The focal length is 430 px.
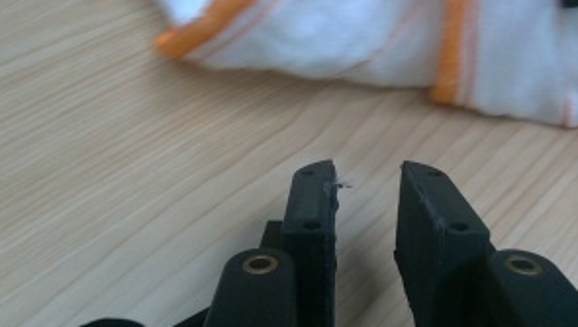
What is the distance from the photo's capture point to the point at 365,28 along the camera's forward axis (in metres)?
0.137

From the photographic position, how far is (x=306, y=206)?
0.083 metres

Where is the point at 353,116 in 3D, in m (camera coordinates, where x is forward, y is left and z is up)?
(0.145, -0.022, 0.016)

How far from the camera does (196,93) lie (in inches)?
6.04

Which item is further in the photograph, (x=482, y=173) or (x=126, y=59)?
(x=126, y=59)

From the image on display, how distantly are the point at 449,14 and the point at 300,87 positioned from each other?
0.055m

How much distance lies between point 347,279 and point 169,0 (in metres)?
0.120

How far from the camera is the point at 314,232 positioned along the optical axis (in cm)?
7.5

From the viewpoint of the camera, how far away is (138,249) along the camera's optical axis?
0.409ft

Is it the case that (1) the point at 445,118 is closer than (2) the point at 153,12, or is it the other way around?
(1) the point at 445,118

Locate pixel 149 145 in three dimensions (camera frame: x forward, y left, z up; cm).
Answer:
(14.3, 4.5, 0.6)

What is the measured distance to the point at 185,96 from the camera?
153mm

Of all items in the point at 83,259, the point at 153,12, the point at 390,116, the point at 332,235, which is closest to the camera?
the point at 332,235

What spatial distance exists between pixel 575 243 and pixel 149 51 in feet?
0.517

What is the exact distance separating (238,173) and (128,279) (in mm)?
43

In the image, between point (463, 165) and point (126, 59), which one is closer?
point (463, 165)

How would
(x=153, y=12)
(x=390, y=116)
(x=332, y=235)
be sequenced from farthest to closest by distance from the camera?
(x=153, y=12), (x=390, y=116), (x=332, y=235)

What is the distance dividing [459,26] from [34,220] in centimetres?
14.3

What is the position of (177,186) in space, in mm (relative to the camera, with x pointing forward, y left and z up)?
(134, 34, -7)

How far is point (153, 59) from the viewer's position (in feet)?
0.533

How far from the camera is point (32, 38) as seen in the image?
17.1cm

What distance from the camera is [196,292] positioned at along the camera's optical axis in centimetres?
11.7
